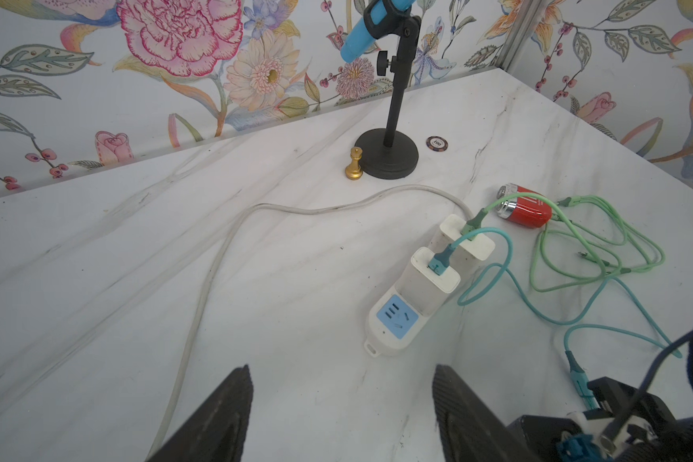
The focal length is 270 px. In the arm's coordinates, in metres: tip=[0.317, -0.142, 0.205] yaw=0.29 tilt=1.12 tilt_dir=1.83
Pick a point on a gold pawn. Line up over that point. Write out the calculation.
Gold pawn: pixel (354, 172)
Going straight down, the gripper lands at: (332, 423)
Error right in the image ≈ 0.028 m
Error up in the image ≈ 0.309 m
Image right, in the arm's axes = (cos(yaw), sin(yaw)) = (cos(0.29), sin(0.29)) = (0.958, 0.286)
Image up, in the arm's axes = (-sin(yaw), cos(yaw)) = (-0.286, 0.958)
Move = error right · image right + error up · image up = 0.028 · (0.958, 0.286) + 0.309 · (-0.286, 0.958) = (-0.062, 0.304) m
Target = tip + move = (0.317, -0.142) + (-0.062, 0.304) = (0.255, 0.162) m
Distance to move = √((-0.062)² + 0.304²) = 0.310 m
Lined up before the move (within 0.02 m)? 0.310 ≥ 0.02, so no
